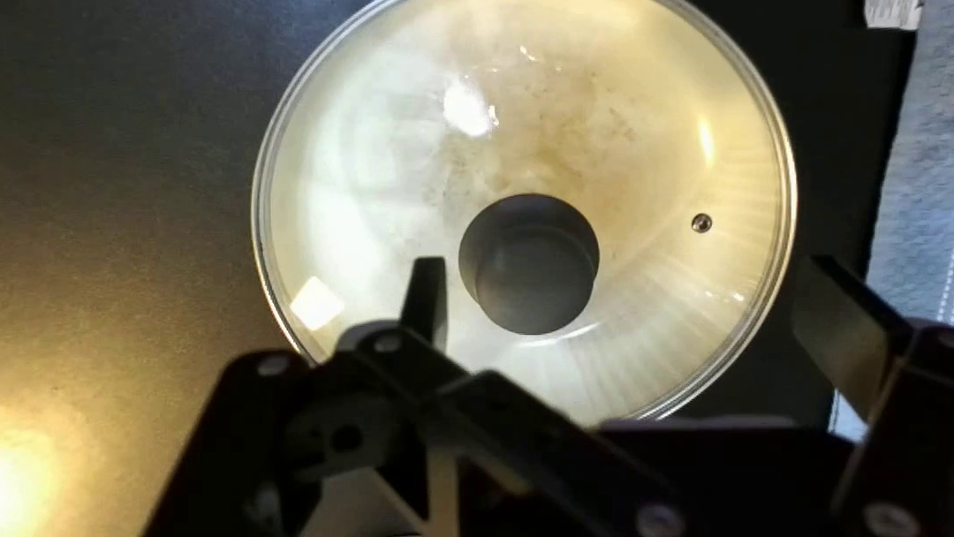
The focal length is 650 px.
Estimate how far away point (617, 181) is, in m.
0.380
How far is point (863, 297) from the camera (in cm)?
13.5
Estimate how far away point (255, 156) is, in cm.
37.5
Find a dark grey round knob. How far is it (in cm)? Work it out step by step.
Pixel: (533, 277)
Edges: (488, 205), (575, 318)
Size in the image = √((575 - 488)² + (318 - 205)²) = 143 px
Real size ≈ 6.4 cm
Distance = focal length × real size / size in the image = 650 × 6.4 / 143 = 29.1 cm
